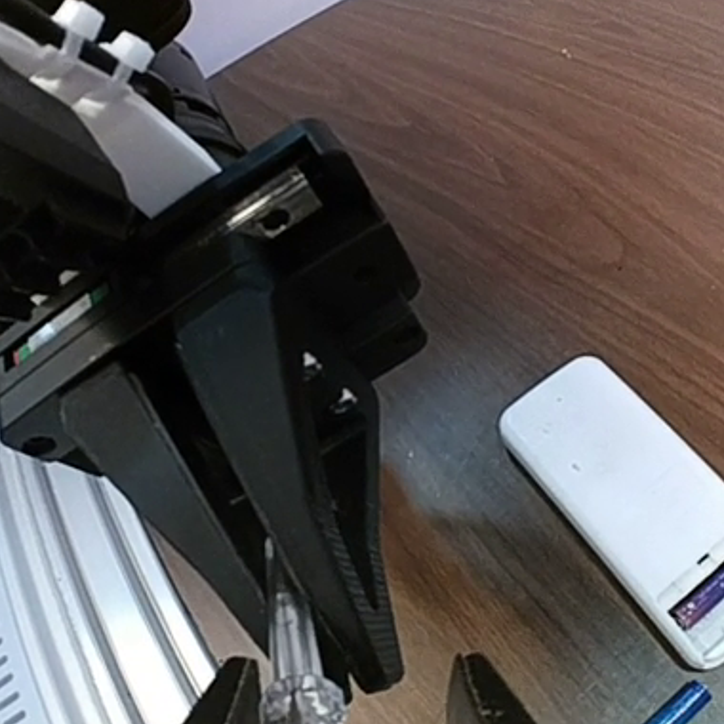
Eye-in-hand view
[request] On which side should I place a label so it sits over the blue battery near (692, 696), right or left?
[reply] right
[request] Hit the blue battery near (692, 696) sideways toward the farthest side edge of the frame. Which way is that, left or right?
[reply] left
